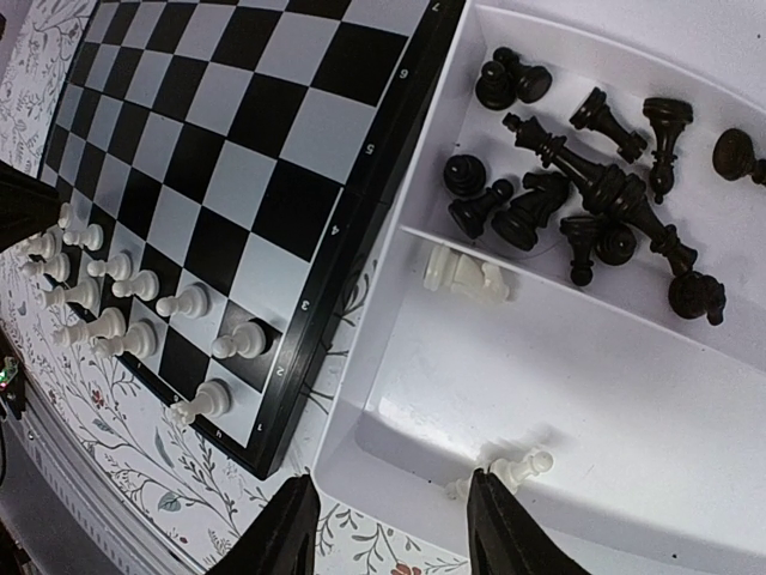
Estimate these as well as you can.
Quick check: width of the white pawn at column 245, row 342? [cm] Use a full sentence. To grasp the white pawn at column 245, row 342, the gripper must open about 1.2 centimetres.
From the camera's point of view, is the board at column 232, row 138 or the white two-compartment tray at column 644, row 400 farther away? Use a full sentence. Given the white two-compartment tray at column 644, row 400 and the board at column 232, row 138, the farther one from the lens is the board.
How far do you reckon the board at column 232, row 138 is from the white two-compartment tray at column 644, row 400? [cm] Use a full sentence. The distance separating the board at column 232, row 138 and the white two-compartment tray at column 644, row 400 is roughly 20.1 centimetres.
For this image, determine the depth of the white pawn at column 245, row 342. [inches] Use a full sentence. The distance from the camera to the white pawn at column 245, row 342 is 6.2 inches.
